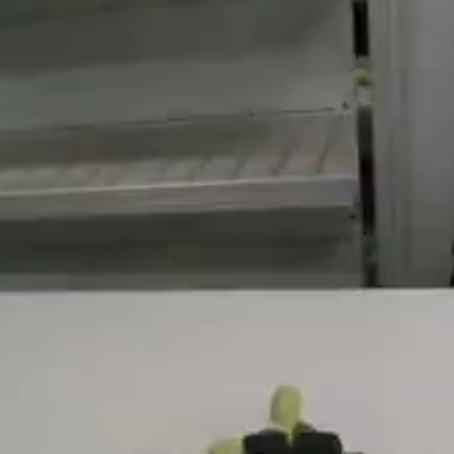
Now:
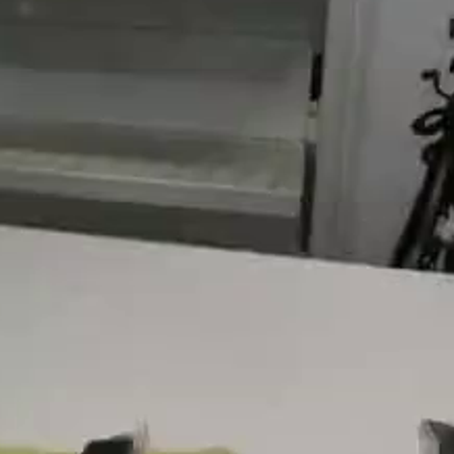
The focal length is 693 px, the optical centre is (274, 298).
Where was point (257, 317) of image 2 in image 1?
[349, 412]
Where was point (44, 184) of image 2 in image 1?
[53, 206]
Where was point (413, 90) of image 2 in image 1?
out of view
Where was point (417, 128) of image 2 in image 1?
out of view
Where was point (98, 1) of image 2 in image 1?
out of view
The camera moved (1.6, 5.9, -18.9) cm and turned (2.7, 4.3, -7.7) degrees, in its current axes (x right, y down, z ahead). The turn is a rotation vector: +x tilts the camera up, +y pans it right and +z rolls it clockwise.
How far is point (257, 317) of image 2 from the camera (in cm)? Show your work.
In image 1: (349, 412)
Lens distortion: small
Without the rotation = (349, 412) rotated by (-2.7, -4.3, 7.7) degrees = (279, 451)
Disparity in y = 451 − 317 = 134 px
Pixels from centre = 451 − 298 = 153 px
Depth = (focal length × move down − pixels from centre × move ahead) ÷ disparity = (693 × 5.9 − 153 × (-18.9)) ÷ 134 = (4088.7 − (-2891.7)) ÷ 134 = 6980.4 ÷ 134 = 52.1 cm
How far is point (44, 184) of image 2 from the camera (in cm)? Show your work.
In image 1: (53, 206)
Lens distortion: small
Without the rotation = (53, 206) rotated by (-2.7, -4.3, 7.7) degrees = (9, 204)
Disparity in x = 9 − 44 = -35 px
Pixels from centre = 9 − 274 = -265 px
Depth = (focal length × move right − pixels from centre × move ahead) ÷ disparity = (693 × 1.6 − (-265) × (-18.9)) ÷ (-35) = (1108.8 − 5008.5) ÷ (-35) = -3899.7 ÷ (-35) = 111.4 cm
